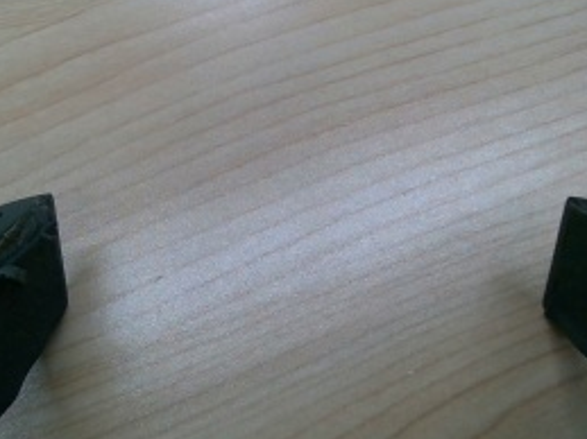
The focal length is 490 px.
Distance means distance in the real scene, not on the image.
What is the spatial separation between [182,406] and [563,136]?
3.92 inches

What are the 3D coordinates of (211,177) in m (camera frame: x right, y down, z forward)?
(-0.018, -0.009, 0.105)

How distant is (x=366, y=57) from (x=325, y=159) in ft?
0.10

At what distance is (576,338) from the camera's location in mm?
87

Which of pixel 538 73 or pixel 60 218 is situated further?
pixel 538 73

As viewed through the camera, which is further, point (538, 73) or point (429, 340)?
point (538, 73)

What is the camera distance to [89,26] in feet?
0.39

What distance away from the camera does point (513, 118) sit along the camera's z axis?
0.12m

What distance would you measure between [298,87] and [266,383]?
0.07 m

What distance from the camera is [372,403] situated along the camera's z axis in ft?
0.29

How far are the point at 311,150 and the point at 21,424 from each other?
0.255 feet

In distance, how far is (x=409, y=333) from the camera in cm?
9.5

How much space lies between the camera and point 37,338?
74 mm

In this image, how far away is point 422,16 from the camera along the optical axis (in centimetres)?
12.7

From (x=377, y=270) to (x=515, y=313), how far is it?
0.089ft

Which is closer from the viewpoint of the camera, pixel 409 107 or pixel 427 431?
pixel 427 431

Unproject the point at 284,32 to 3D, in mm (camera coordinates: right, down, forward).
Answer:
(-2, -47, 122)

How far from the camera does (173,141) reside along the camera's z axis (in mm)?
108

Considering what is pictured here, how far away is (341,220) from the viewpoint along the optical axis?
0.10 m

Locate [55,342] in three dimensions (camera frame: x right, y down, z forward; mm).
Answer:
(-45, 23, 90)

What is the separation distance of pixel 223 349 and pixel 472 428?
0.05 metres
